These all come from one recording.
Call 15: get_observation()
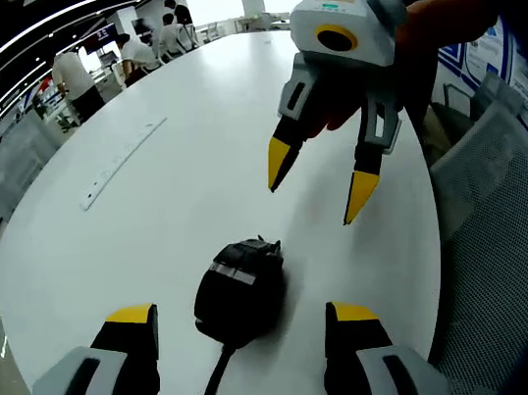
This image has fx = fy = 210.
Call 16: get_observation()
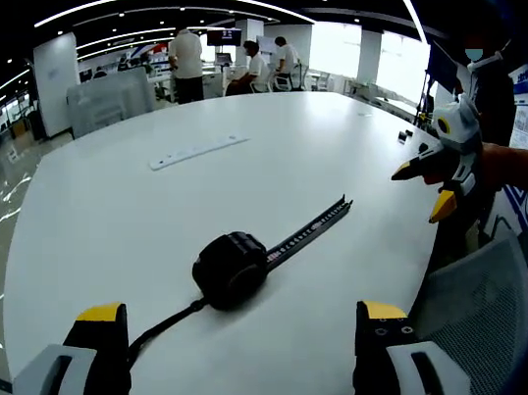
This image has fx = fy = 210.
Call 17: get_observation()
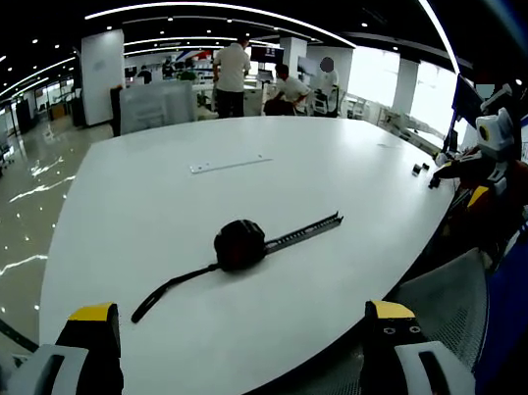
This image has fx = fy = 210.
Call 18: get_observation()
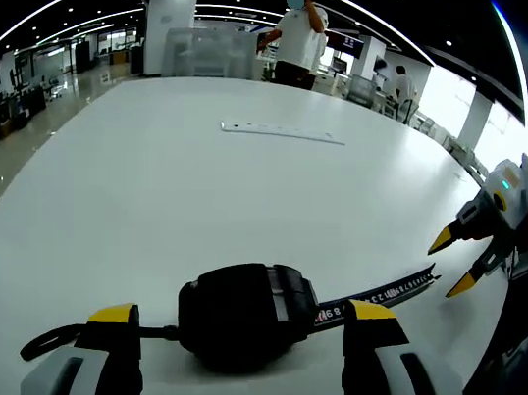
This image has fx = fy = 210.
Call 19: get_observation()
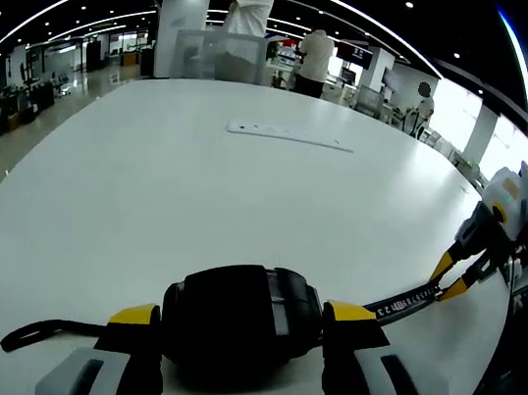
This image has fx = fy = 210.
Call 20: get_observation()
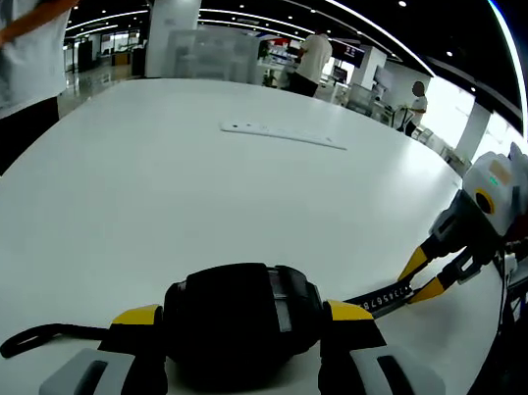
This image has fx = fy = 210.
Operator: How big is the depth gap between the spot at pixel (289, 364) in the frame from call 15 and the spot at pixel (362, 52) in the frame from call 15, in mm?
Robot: 47 mm
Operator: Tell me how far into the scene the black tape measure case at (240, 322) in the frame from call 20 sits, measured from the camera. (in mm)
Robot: 68 mm
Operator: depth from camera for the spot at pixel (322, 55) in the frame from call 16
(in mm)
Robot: 4805 mm
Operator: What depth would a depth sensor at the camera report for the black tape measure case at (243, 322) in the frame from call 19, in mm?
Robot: 66 mm
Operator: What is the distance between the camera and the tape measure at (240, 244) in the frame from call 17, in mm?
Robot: 326 mm
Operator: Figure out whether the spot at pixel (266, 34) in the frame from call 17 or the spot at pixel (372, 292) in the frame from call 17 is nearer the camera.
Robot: The spot at pixel (372, 292) in the frame from call 17
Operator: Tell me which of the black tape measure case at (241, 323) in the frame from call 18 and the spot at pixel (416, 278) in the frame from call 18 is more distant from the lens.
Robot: The spot at pixel (416, 278) in the frame from call 18
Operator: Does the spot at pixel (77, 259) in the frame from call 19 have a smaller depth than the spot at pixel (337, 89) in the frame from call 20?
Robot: Yep
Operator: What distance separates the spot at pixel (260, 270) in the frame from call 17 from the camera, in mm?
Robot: 356 mm
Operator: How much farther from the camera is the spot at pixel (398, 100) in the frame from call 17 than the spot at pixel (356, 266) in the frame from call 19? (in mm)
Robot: 3922 mm
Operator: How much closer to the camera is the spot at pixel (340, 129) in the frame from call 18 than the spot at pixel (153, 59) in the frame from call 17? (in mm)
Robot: 4462 mm
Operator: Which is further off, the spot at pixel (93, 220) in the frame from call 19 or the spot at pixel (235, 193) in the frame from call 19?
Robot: The spot at pixel (235, 193) in the frame from call 19
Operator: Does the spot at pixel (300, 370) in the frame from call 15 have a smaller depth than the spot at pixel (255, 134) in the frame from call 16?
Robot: Yep
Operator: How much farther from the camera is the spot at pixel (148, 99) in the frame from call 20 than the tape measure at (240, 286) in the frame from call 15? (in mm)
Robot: 331 mm
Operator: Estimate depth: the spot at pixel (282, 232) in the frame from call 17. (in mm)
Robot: 442 mm
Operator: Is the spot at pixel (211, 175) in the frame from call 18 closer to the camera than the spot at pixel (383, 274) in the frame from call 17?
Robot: Yep
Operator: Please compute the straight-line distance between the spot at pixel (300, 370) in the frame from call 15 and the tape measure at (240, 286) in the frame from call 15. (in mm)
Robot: 114 mm
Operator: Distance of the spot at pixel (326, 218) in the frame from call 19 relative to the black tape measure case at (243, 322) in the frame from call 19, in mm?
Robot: 205 mm
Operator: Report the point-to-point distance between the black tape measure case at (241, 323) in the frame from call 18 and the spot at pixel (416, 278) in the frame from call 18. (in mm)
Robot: 245 mm
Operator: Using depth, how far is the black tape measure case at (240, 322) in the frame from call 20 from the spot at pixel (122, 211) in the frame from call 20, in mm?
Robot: 185 mm
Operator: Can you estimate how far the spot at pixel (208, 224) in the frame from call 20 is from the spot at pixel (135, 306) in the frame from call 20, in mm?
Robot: 109 mm
